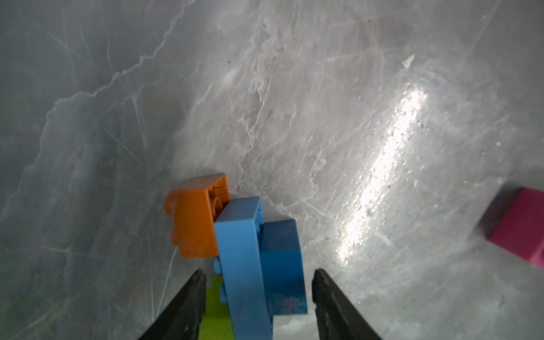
**From the camera's spot, on which side of the dark blue brick near (282, 258) should I tell someone to look for the orange brick near (196, 217), right or left?**
Left.

**If a cover slid in from the right edge of the image, would the dark blue brick near (282, 258) be hidden after or before the orange brick near (196, 217)?**
Before.

